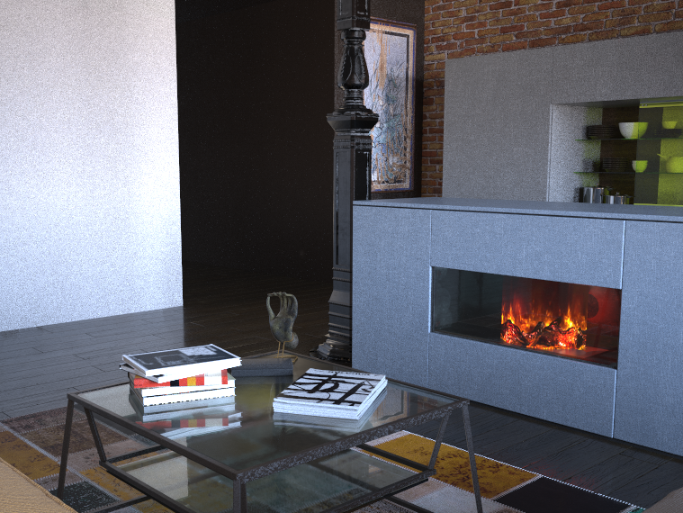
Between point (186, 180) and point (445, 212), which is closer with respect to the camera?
point (445, 212)

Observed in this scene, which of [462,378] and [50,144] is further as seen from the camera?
[50,144]

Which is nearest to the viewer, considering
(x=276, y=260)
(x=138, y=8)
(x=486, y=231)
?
(x=486, y=231)

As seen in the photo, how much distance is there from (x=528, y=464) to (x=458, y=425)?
1.47ft

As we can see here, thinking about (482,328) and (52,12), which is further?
(52,12)

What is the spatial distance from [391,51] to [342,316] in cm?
347

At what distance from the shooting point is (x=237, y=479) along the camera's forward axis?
1.57m

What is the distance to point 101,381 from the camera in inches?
147

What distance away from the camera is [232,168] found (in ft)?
25.1

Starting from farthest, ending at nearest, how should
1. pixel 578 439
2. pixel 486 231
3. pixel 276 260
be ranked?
pixel 276 260, pixel 486 231, pixel 578 439

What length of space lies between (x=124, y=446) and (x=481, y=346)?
4.92 ft

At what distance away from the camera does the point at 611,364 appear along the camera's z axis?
2.97m

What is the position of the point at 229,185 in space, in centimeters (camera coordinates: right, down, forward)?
(-108, -68, 772)

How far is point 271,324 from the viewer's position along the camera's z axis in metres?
2.50

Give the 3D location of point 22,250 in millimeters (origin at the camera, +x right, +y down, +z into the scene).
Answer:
(-1972, -37, 4874)

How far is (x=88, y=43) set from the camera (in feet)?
16.6

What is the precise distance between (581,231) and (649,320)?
0.40 metres

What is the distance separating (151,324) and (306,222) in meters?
2.23

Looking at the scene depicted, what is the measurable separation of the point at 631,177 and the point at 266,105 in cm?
316

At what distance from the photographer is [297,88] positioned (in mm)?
6903

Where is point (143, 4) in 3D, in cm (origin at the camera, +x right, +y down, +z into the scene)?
(-132, -167, 531)

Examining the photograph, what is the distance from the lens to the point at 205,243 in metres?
8.10

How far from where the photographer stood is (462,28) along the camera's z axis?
6985 millimetres
